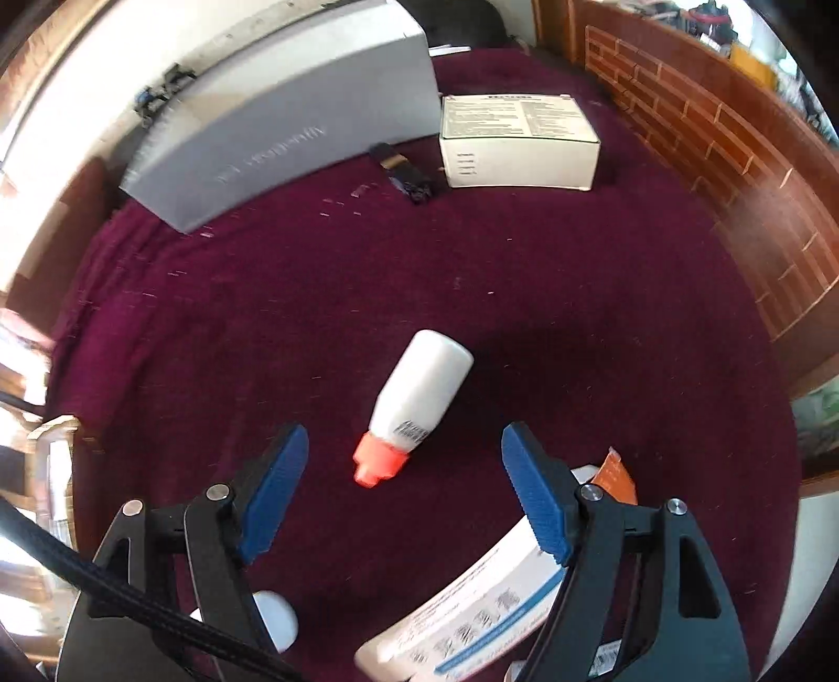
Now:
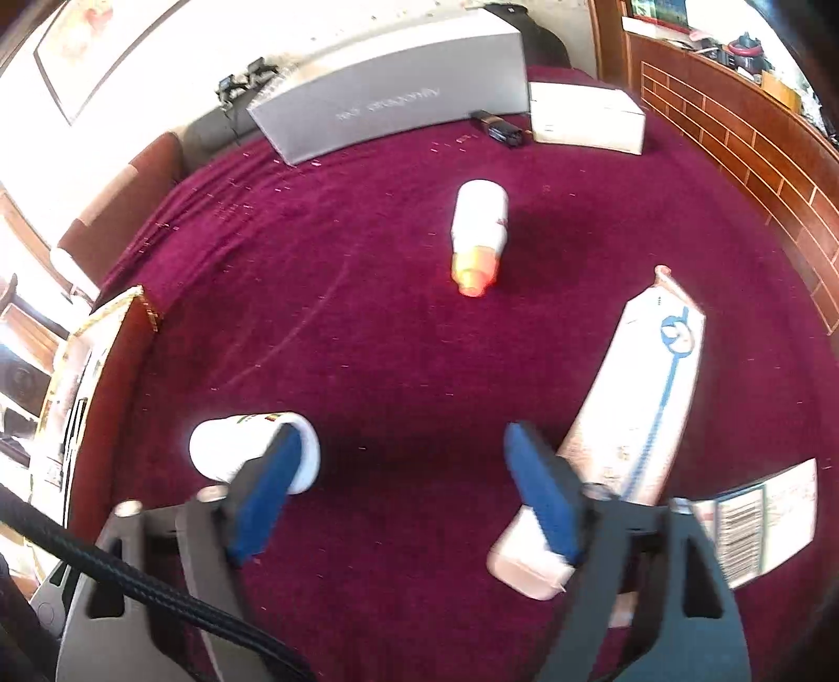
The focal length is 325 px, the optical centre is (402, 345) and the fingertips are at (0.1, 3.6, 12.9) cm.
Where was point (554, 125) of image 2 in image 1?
[472, 168]
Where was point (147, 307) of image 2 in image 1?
[85, 437]
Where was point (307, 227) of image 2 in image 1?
[201, 345]
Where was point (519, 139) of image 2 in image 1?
[427, 192]
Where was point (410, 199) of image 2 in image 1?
[300, 305]
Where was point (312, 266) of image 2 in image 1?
[213, 399]
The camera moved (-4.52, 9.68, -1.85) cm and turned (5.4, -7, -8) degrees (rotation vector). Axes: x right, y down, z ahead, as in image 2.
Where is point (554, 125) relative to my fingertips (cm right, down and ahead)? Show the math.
Same point in image 1: (472, 168)
Lens distortion: too large to triangulate
Estimated depth ≈ 20.6 cm
Right of the camera ≈ 12.9 cm
Down from the camera ≈ -18.8 cm
From the fingertips = (right, down, depth) - fingertips = (12.9, -18.8, 20.6) - (0.1, 3.6, 12.9) = (12.8, -22.4, 7.7) cm
If I closed now, would that point be between the fingertips? no
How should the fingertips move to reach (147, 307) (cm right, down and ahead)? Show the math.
Same point in image 1: (85, 437)
Lens distortion: too large to triangulate
Estimated depth ≈ 22.9 cm
Right of the camera ≈ -23.6 cm
Down from the camera ≈ -3.5 cm
From the fingertips = (right, down, depth) - fingertips = (-23.6, -3.5, 22.9) - (0.1, 3.6, 12.9) = (-23.7, -7.1, 10.0) cm
If I closed now, would that point be between the fingertips? no
